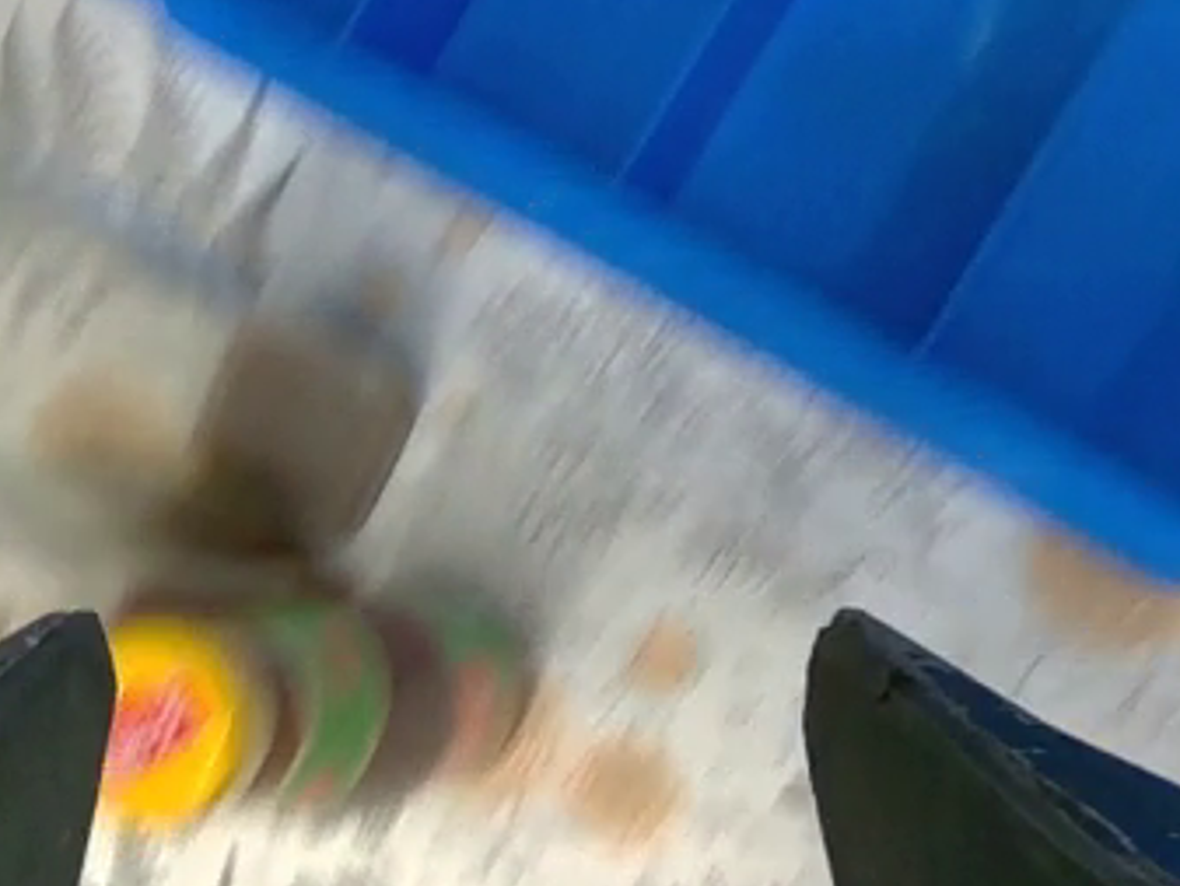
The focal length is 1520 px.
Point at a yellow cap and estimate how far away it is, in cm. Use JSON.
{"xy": [180, 677], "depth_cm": 24.3}
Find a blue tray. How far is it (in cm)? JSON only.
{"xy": [1097, 187], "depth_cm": 39.6}
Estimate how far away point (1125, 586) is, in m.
0.387
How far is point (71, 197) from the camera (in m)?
0.471
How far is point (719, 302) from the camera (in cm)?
33.2
